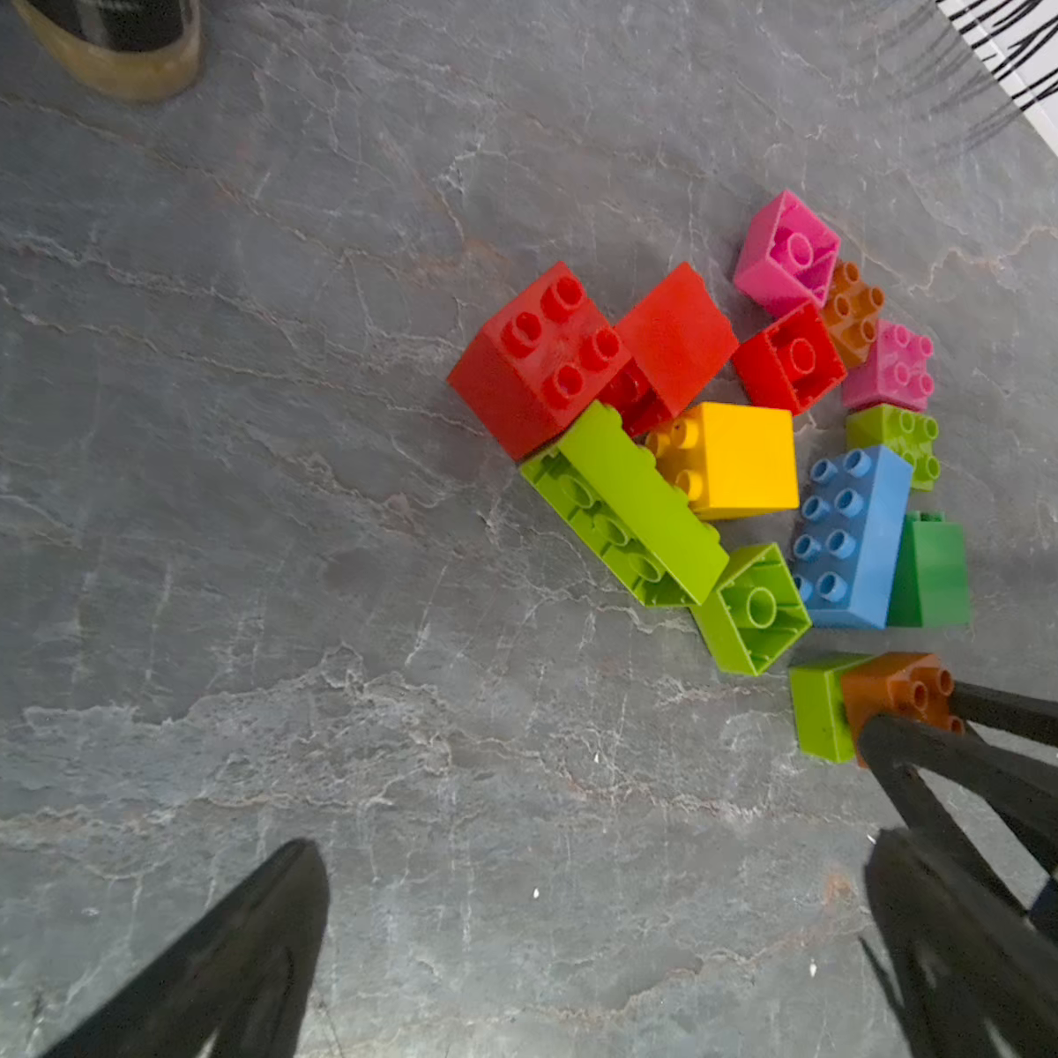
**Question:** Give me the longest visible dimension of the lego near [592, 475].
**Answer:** 6 cm

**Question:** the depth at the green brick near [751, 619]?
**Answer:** 20 cm

